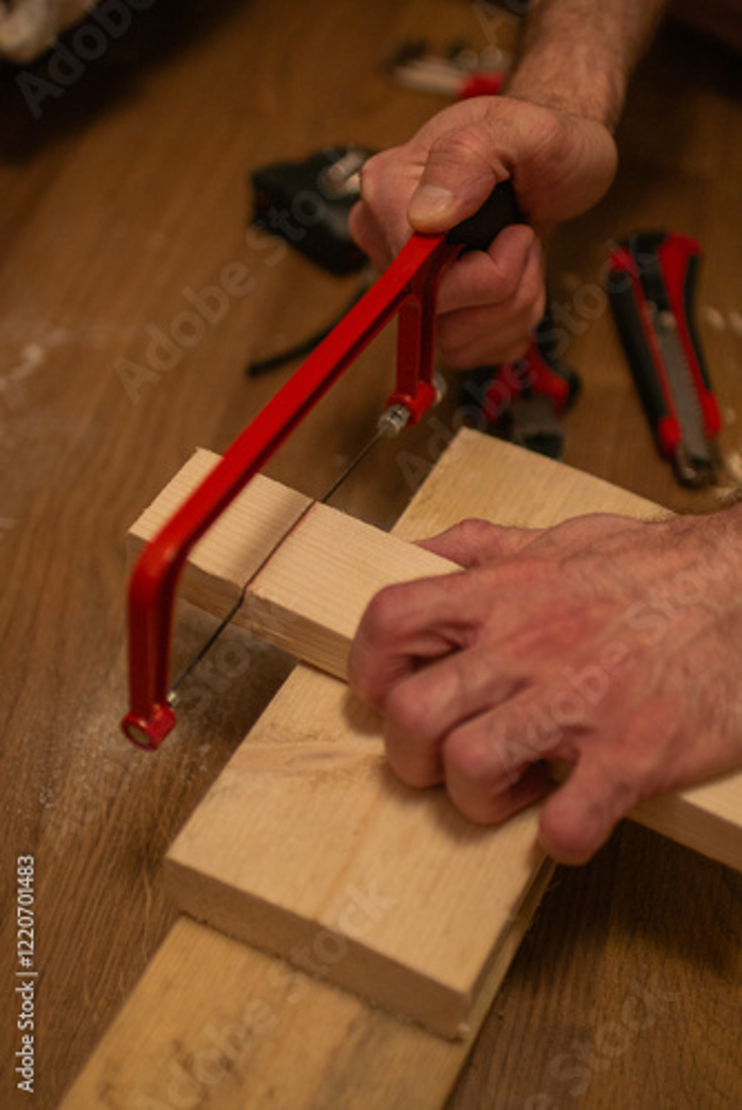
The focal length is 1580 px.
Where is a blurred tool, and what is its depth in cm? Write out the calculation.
Location: (667, 347)
Edges: (643, 231), (698, 485)
Apparent size = sqrt((698 - 643)**2 + (485 - 231)**2) = 260 px
Actual size ~ 12.0 cm
Distance from the camera = focal length * actual size / apparent size = 1580 * 12.0 / 260 = 72.9 cm
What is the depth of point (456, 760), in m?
0.472
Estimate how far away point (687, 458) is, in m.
0.692
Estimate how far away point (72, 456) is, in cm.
69.5
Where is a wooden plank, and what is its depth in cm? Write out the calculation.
Location: (294, 573)
Edges: (141, 518), (456, 569)
Apparent size = sqrt((456 - 141)**2 + (569 - 518)**2) = 319 px
Actual size ~ 10.7 cm
Distance from the camera = focal length * actual size / apparent size = 1580 * 10.7 / 319 = 53.0 cm
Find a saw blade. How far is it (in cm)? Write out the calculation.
Location: (380, 434)
Edges: (167, 698), (400, 405)
Apparent size = sqrt((400 - 167)**2 + (698 - 405)**2) = 374 px
Actual size ~ 13.6 cm
Distance from the camera = focal length * actual size / apparent size = 1580 * 13.6 / 374 = 57.5 cm
